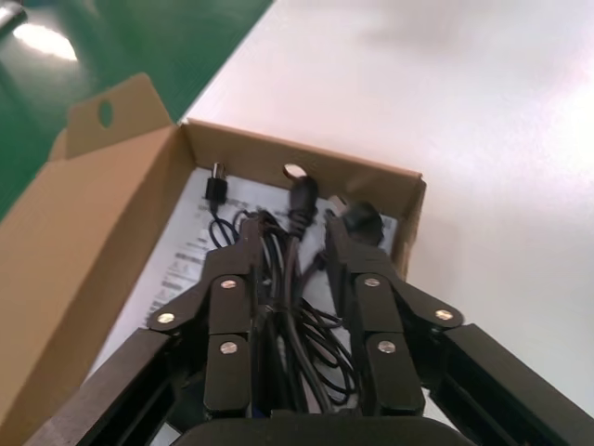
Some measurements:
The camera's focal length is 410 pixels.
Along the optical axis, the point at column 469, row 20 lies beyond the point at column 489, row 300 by 14.1 cm.
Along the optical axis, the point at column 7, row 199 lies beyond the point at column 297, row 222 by 87.4 cm.
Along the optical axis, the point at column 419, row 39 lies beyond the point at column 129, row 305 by 12.6 cm.
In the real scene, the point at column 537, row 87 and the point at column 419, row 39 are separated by 11.7 cm, point to point.
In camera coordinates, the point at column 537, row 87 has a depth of 38.0 cm.
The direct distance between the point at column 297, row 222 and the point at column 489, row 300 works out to 14.1 cm.
